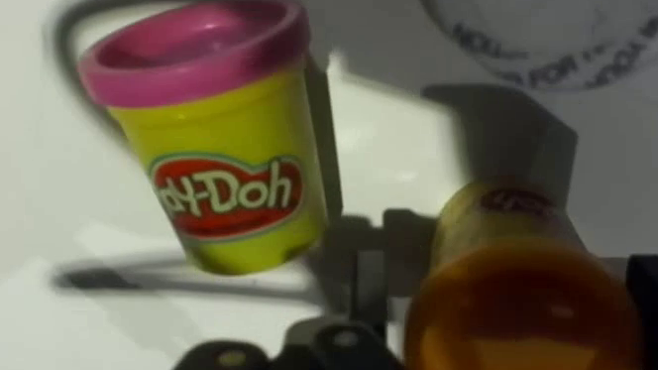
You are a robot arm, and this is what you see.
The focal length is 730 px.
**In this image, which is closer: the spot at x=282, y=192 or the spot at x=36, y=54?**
Checking the spot at x=282, y=192 against the spot at x=36, y=54, the one with less depth is the spot at x=282, y=192.

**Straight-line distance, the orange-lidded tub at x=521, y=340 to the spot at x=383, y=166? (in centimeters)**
The real-world distance between the orange-lidded tub at x=521, y=340 and the spot at x=383, y=166 is approximately 6.7 cm.

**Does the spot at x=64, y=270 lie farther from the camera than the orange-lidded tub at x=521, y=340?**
Yes.

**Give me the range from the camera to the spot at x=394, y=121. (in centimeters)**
The distance between the lens and the spot at x=394, y=121 is 19.4 cm.

